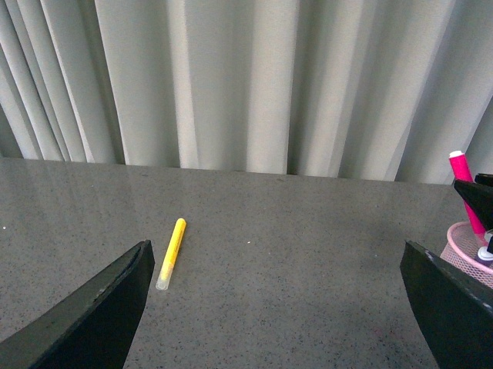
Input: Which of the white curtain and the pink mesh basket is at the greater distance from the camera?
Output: the white curtain
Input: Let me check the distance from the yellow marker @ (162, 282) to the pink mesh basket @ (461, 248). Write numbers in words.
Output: thirty-eight centimetres
